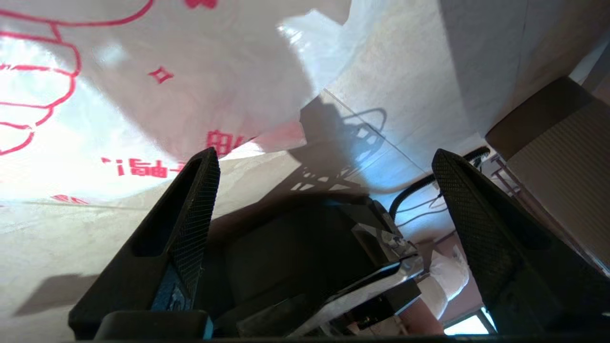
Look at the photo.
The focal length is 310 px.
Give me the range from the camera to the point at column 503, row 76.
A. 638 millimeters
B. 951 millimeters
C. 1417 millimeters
A. 638 millimeters
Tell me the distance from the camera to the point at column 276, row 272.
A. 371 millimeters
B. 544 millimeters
B. 544 millimeters
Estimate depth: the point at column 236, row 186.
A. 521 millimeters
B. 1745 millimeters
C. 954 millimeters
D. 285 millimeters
A. 521 millimeters
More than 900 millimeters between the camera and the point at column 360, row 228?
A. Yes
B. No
B. No
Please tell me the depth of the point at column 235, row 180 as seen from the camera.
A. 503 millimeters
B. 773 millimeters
A. 503 millimeters
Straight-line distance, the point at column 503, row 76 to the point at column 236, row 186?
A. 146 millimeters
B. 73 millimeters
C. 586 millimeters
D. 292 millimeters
C. 586 millimeters
